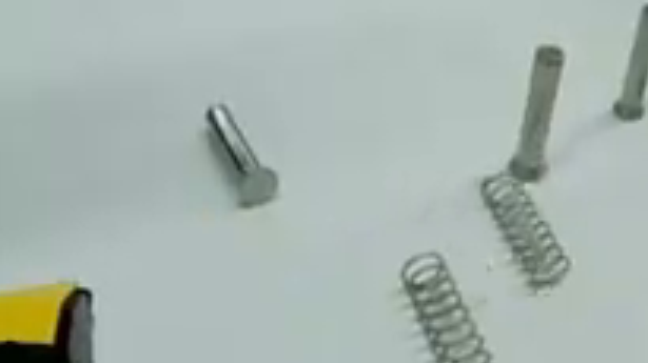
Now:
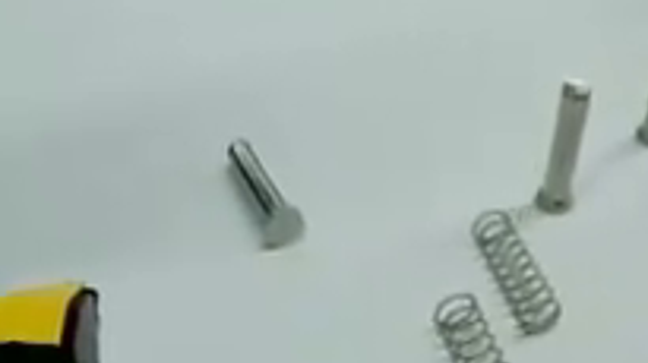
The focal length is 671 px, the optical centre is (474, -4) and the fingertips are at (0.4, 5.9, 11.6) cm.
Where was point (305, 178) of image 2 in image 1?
[281, 143]
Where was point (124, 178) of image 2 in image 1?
[107, 144]
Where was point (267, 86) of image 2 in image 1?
[249, 60]
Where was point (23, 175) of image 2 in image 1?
[9, 143]
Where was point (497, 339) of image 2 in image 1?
[466, 298]
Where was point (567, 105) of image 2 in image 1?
[541, 72]
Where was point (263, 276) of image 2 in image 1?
[240, 237]
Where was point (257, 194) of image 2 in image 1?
[233, 156]
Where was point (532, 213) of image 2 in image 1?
[511, 179]
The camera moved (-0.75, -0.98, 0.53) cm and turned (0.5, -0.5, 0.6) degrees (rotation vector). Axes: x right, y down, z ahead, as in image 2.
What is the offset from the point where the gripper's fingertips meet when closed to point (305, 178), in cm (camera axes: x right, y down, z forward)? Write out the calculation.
In image 1: (281, 143)
Lens distortion: small
Corrected for the turn = (281, 143) rotated by (-0.5, 0.5, -0.6) degrees = (289, 151)
Disparity in y = 151 - 178 = -27 px
Pixels from centre = 151 - (-4) = 155 px
Depth = (focal length × move down - pixels from centre × move ahead) / disparity = (671 × (-0.98) - 155 × 0.53) / (-27) = (-657.58 - 82.15) / (-27) = -739.73 / (-27) = 27.4 cm
Right of the camera ≈ -7.3 cm
Down from the camera ≈ 7.8 cm
From the fingertips = (right, down, depth) - fingertips = (-7.3, 7.8, 27.4) - (0.4, 5.9, 11.6) = (-7.7, 1.9, 15.8) cm
If I closed now, would that point be between the fingertips? no
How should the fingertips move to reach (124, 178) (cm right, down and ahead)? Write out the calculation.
In image 1: (107, 144)
Lens distortion: too large to triangulate
Depth ≈ 25.5 cm
Right of the camera ≈ -15.2 cm
Down from the camera ≈ 7.9 cm
From the fingertips = (right, down, depth) - fingertips = (-15.2, 7.9, 25.5) - (0.4, 5.9, 11.6) = (-15.6, 2.0, 13.9) cm
If I closed now, would that point be between the fingertips? no
